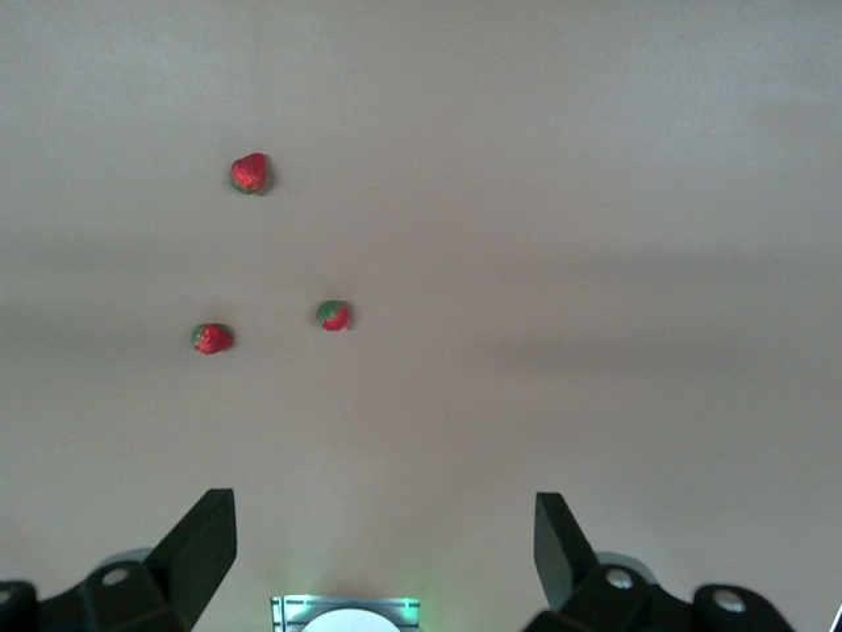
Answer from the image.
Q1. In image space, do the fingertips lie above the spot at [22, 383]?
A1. no

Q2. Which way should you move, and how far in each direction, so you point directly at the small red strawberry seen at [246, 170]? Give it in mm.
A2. 147 millimetres to the left, 158 millimetres up

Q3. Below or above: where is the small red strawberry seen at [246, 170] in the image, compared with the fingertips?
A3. above

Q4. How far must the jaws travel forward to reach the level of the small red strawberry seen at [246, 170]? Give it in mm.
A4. 317 millimetres

